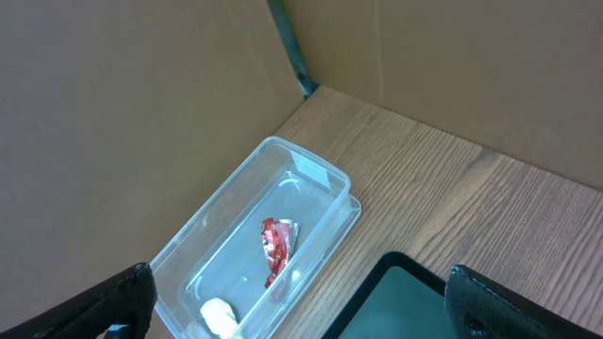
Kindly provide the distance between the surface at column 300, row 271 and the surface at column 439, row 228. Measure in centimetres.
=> About 22.8 centimetres, straight-line.
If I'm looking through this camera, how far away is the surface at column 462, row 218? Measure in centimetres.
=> I'd estimate 47.4 centimetres.
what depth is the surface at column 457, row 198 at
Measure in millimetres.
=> Somewhere near 495 millimetres.
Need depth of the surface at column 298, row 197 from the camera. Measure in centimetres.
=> That's 57.9 centimetres.
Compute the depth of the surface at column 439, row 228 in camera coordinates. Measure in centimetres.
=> Roughly 47.7 centimetres from the viewpoint.
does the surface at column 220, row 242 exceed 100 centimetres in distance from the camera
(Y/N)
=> N
